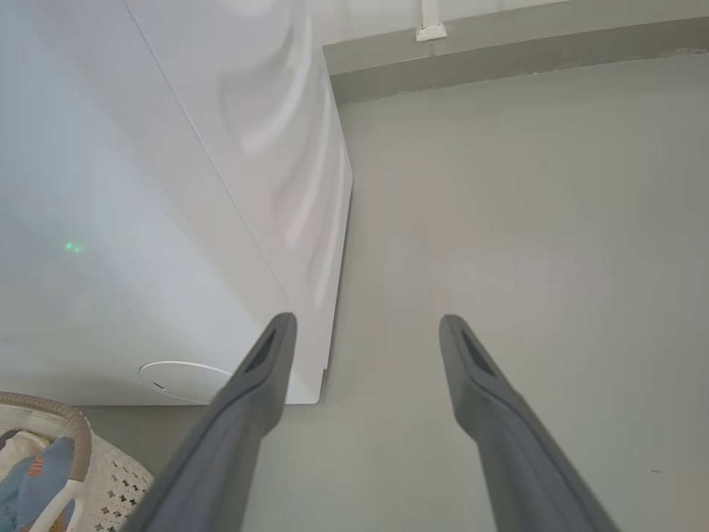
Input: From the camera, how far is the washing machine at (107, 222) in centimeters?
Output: Approximately 17.8cm
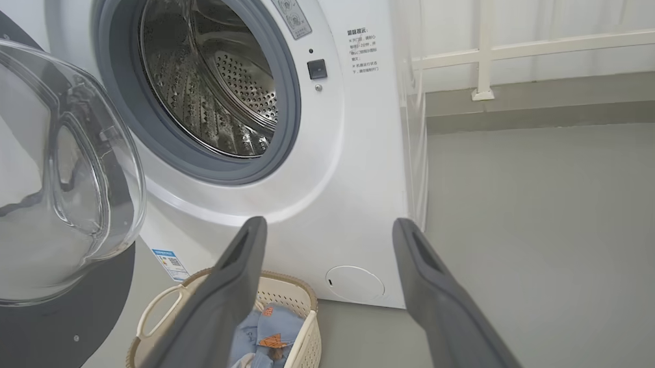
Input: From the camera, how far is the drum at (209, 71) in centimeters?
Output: Approximately 71.8cm
